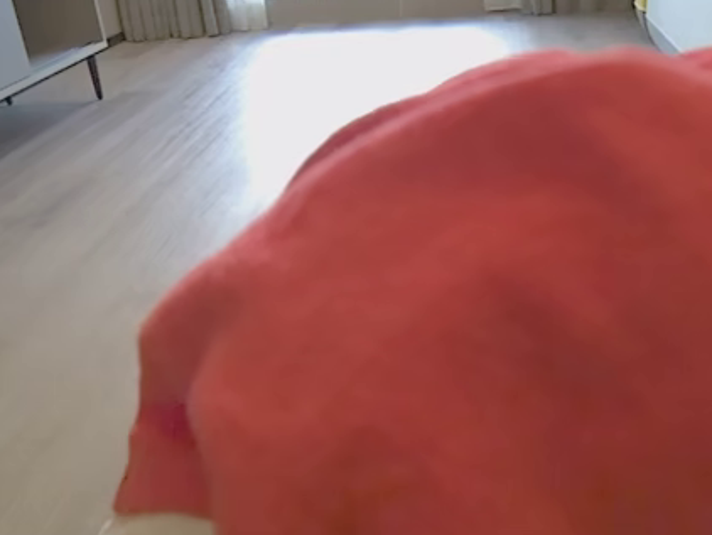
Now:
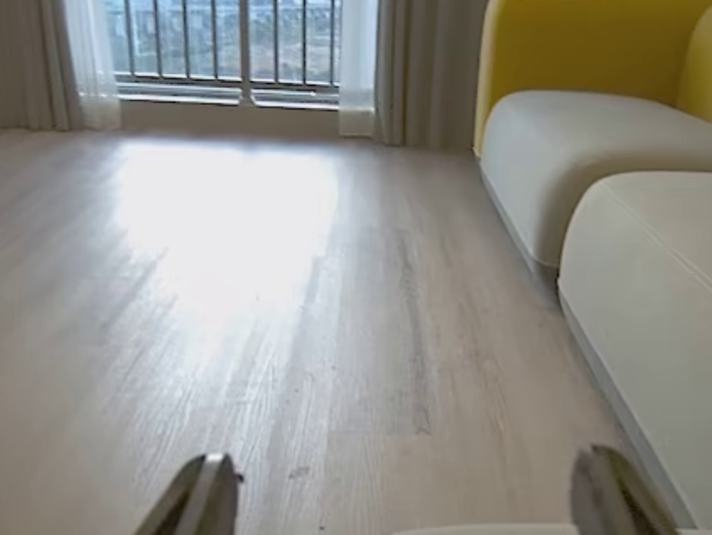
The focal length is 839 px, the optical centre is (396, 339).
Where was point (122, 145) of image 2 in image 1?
[272, 42]
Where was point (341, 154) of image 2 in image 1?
[491, 27]
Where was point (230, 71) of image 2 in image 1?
out of view
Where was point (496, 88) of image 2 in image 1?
out of view
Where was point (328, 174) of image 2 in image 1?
[486, 43]
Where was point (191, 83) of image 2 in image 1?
out of view
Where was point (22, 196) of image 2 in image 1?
[191, 94]
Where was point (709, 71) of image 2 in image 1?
out of view
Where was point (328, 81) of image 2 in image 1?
out of view
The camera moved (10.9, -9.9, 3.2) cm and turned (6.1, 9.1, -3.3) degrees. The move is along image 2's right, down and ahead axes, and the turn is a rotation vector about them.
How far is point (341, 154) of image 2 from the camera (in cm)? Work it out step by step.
Same point in image 1: (491, 27)
Lens distortion: small
With the camera's turn undone = (491, 27) rotated by (-6.1, -9.1, 3.3) degrees = (371, 129)
Disparity in x = 371 - 341 = 30 px
Pixels from centre = 371 - 396 = -25 px
Depth = (focal length · move right - pixels from centre · move ahead) / disparity = (839 · 10.9 - (-25) · 3.2) / 30 = (9145.1 - (-80)) / 30 = 9225.1 / 30 = 307.5 cm
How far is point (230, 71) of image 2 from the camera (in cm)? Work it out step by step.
Same point in image 1: out of view, so can't triangulate
Estimated depth ≈ 339.3 cm
